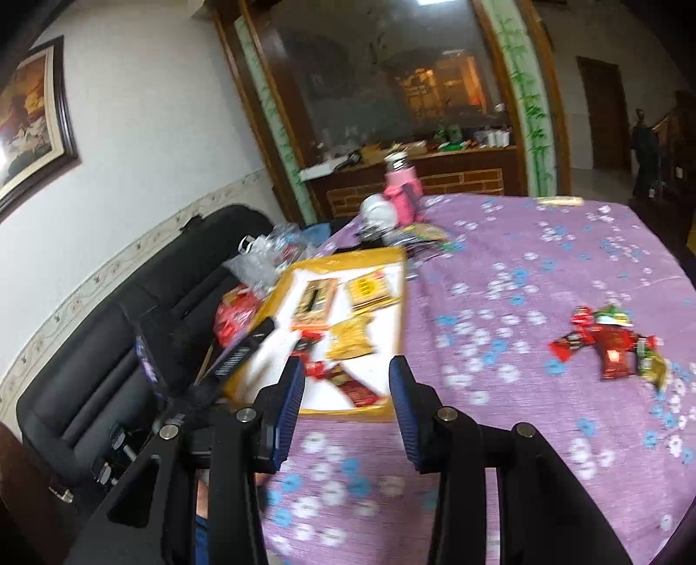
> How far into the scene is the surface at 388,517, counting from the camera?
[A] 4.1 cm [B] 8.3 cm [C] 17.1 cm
C
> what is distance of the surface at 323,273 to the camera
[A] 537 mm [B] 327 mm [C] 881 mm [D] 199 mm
A
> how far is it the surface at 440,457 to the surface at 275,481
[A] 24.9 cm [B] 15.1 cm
A
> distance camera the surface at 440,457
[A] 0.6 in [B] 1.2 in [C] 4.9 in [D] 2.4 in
D
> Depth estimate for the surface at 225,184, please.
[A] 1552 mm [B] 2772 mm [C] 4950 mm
A
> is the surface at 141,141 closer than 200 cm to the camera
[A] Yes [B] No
A
